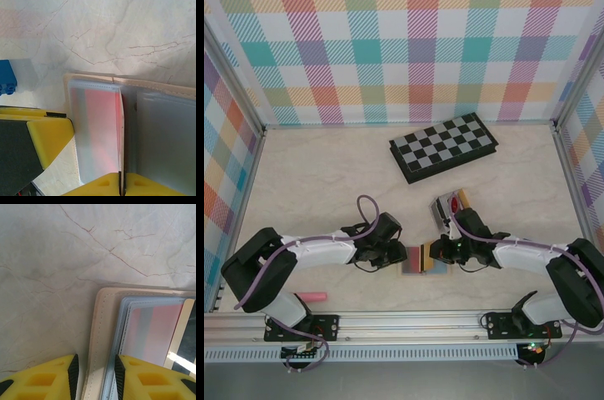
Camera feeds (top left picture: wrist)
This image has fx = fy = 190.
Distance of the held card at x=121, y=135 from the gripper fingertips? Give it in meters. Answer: Something like 0.035 meters.
